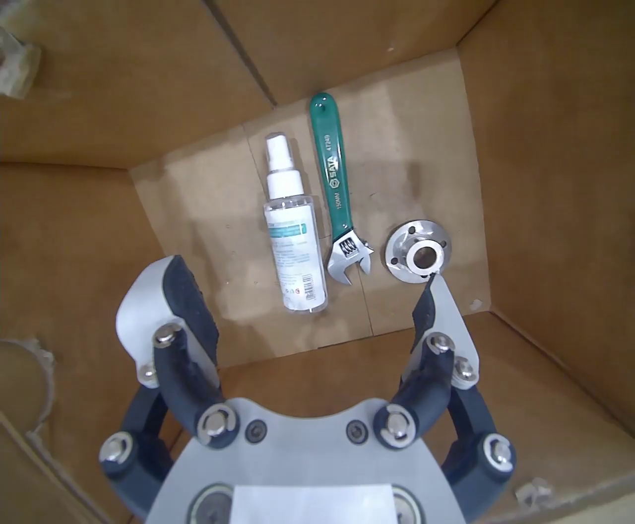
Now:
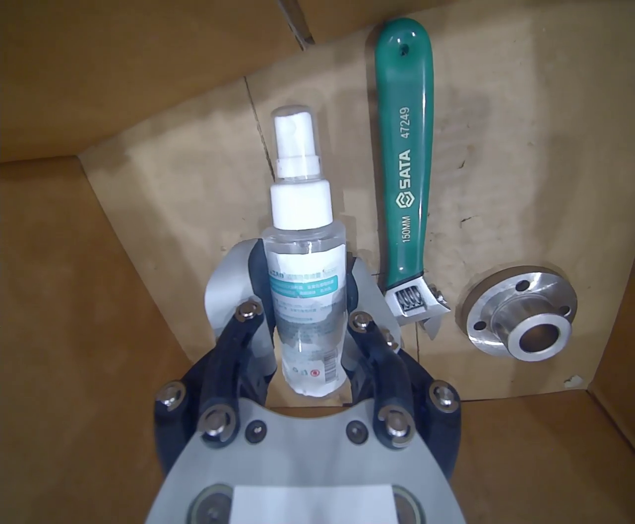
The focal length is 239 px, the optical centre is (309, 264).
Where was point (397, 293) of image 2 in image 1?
[340, 244]
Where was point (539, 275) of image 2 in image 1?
[420, 221]
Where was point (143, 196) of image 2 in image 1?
[173, 196]
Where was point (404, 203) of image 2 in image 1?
[334, 185]
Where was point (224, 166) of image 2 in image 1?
[230, 174]
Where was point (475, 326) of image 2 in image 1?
[391, 262]
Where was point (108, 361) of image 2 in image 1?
hidden
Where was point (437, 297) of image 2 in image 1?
[364, 244]
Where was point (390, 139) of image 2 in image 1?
[321, 151]
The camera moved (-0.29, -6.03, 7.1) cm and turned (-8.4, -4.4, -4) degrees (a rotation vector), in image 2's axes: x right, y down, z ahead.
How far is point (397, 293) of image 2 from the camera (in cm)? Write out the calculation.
Match in image 1: (340, 244)
Lens distortion: small
With the camera's turn undone = (340, 244) rotated by (8.4, 4.4, 4) degrees = (362, 210)
Disparity in y = 210 - 293 = -83 px
Pixels from centre = 210 - 264 = -54 px
Depth = (focal length * move down - pixels from centre * move ahead) / disparity = (239 * (-6.03) - (-54) * 7.1) / (-83) = (-1441.17 - (-383.4)) / (-83) = -1057.77 / (-83) = 12.7 cm
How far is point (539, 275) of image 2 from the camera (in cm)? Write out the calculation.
Match in image 1: (420, 221)
Lens distortion: too large to triangulate
Depth: about 10.8 cm
